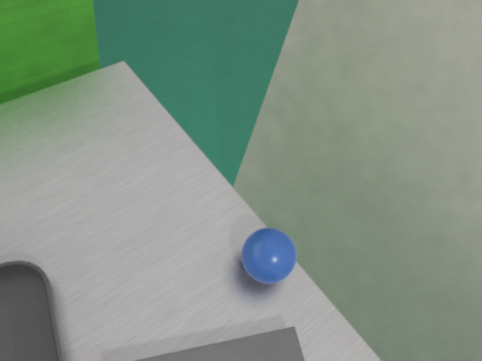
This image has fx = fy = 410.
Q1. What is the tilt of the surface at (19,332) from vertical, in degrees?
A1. 90

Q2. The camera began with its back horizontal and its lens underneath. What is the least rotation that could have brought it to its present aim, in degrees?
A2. 34

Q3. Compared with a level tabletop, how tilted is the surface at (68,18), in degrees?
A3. 90

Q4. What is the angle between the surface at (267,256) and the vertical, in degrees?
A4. 60

